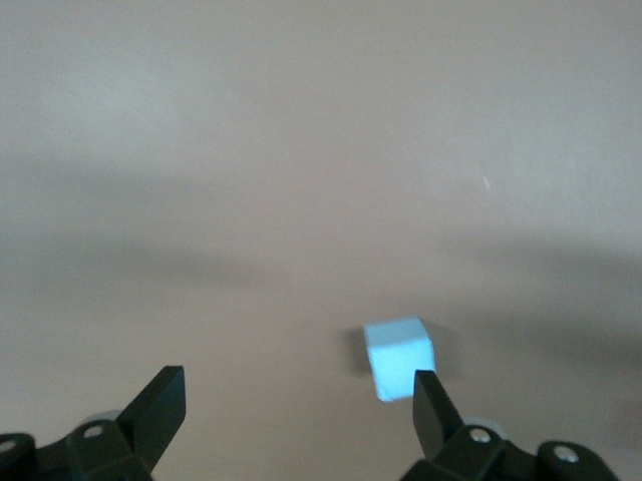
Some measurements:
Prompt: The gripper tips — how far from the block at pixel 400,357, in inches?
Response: ~9.2 in.

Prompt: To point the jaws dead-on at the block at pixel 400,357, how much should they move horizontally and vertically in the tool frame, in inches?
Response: 3.3 in to the right, 2.6 in down.

